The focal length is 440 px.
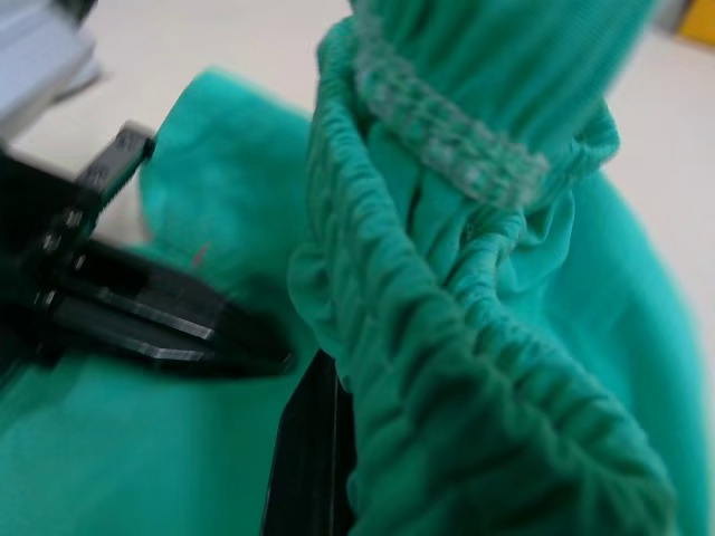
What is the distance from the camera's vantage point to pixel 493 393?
6.4 cm

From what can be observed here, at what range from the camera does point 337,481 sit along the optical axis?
0.229ft

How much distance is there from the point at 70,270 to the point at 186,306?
0.035m

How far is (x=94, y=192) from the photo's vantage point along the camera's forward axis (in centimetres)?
12.8

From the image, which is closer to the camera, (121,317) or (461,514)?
(461,514)

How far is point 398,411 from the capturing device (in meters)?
0.069

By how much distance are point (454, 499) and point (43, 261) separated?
0.122 m

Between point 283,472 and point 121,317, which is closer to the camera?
point 283,472

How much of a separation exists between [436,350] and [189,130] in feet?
0.435

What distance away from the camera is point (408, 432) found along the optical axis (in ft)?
0.222

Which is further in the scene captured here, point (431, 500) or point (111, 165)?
point (111, 165)

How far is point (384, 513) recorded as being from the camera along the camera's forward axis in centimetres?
6.6

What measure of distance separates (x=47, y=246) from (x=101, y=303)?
22 millimetres

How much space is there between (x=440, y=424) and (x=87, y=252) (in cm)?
12.2

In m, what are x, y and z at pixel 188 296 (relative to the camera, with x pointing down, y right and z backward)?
(0.010, -0.054, -0.139)

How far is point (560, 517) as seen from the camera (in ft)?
0.186

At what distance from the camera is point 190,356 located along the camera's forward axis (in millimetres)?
130

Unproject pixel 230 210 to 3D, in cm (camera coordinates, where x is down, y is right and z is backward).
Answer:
(-2.0, -4.7, -16.2)

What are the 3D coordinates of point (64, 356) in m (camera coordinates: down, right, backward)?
(0.030, -0.096, -0.142)

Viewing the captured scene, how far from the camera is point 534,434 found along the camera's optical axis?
62 millimetres

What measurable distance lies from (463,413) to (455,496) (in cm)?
1.2
